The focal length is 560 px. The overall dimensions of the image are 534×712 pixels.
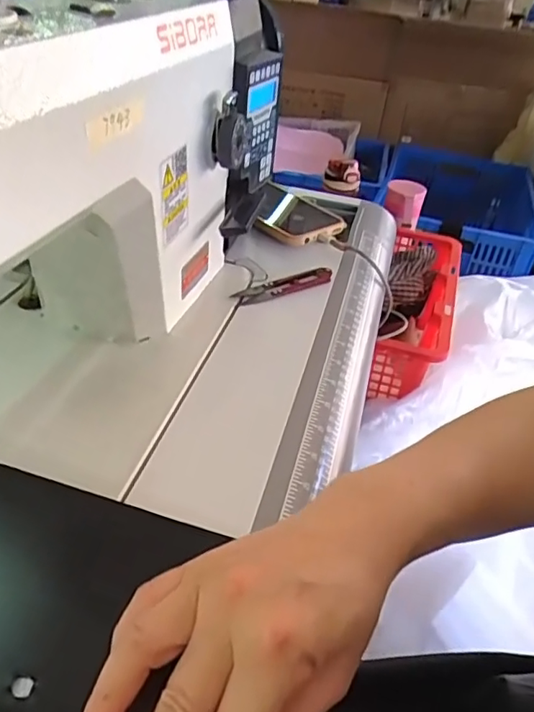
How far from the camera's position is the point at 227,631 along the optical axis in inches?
8.25

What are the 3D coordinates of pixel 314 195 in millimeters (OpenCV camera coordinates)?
(56, -190, 657)

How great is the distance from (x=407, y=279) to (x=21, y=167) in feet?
2.29

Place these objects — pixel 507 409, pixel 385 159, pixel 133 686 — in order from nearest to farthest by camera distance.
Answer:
pixel 133 686 → pixel 507 409 → pixel 385 159

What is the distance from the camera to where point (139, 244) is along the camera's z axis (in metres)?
0.39

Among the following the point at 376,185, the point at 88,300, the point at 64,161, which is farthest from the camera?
the point at 376,185

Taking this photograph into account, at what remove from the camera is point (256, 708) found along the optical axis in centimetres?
19.8

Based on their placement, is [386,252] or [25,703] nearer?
[25,703]

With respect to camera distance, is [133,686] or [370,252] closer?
[133,686]

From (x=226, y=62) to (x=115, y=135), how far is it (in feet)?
0.55

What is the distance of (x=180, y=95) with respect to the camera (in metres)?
0.37

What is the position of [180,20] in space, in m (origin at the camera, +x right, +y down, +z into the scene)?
(-0.053, -0.207, 0.344)

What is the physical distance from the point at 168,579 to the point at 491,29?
6.621 ft

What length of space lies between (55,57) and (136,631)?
24.5 centimetres

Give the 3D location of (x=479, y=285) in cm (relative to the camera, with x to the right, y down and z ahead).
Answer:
(36.4, -12.0, 95.3)

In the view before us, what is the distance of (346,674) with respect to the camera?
0.22 metres

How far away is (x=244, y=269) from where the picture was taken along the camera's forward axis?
0.53 metres

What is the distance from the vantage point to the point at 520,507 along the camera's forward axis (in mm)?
324

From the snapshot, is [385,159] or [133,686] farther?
[385,159]

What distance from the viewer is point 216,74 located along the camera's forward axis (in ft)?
1.34

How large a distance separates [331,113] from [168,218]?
72.17 inches

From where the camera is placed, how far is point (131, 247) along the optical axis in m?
0.39

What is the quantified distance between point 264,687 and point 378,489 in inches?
4.25
